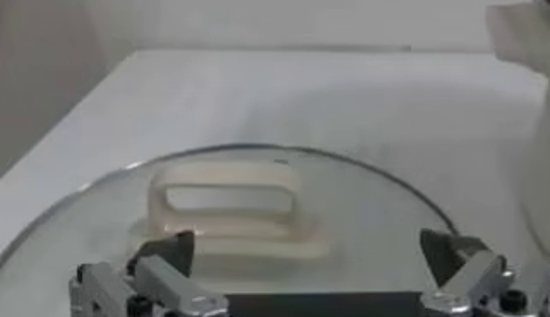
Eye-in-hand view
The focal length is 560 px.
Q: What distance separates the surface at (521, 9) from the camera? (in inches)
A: ~12.5 inches
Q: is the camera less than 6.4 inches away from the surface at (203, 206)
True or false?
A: false
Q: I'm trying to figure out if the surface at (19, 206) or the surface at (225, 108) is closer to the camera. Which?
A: the surface at (19, 206)
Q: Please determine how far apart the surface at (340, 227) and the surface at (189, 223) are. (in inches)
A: ~3.9 inches
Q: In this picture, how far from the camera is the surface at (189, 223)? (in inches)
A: ~12.7 inches
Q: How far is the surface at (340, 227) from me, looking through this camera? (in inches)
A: ~14.4 inches
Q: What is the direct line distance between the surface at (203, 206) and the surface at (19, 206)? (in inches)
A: ~6.1 inches
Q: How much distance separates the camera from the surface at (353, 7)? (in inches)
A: ~24.9 inches
